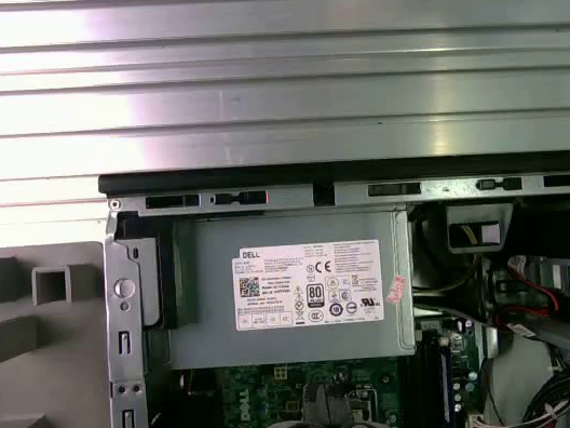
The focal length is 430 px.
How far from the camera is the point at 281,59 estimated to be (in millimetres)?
394

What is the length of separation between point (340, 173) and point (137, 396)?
0.148m

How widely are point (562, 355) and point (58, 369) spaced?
416 millimetres

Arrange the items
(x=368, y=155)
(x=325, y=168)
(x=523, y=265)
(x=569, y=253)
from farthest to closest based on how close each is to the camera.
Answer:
(x=368, y=155) → (x=523, y=265) → (x=569, y=253) → (x=325, y=168)

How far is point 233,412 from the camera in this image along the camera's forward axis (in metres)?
0.355

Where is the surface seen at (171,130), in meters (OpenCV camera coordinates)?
(-0.102, -0.075, 0.389)

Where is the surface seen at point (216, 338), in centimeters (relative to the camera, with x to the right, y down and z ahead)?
(-3.6, 6.5, 22.1)

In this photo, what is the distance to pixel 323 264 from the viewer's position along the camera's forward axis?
22.3 centimetres

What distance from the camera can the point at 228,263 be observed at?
22.3cm

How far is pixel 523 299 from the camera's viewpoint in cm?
36.0

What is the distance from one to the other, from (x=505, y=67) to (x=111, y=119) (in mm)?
362

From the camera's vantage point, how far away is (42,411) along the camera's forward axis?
36.6 centimetres

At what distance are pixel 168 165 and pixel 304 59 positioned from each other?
15.6cm

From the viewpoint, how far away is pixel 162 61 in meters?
0.395

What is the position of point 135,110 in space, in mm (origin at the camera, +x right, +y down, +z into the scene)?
(-134, -92, 391)

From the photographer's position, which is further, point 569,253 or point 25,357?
point 25,357

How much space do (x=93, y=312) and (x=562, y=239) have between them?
1.205ft

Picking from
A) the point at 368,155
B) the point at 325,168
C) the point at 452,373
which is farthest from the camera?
the point at 368,155

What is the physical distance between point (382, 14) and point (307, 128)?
0.415 ft

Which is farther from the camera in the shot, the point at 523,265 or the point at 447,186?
the point at 523,265

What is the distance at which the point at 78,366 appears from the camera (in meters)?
0.369

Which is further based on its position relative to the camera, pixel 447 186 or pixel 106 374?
pixel 106 374

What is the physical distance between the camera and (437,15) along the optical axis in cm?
39.5
